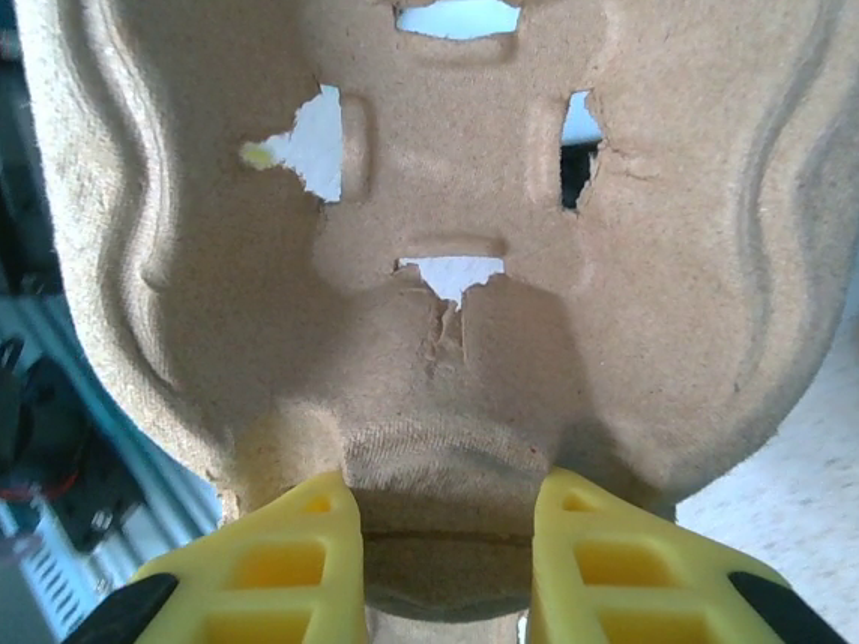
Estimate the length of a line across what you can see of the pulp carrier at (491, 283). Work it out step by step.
Actual size ≈ 10.4 cm
Edge pixels: (65, 283), (846, 283)
Size in the image = 846 − 65 = 781 px
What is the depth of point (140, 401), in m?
0.082
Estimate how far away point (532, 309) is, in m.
0.103
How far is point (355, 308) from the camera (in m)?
0.103
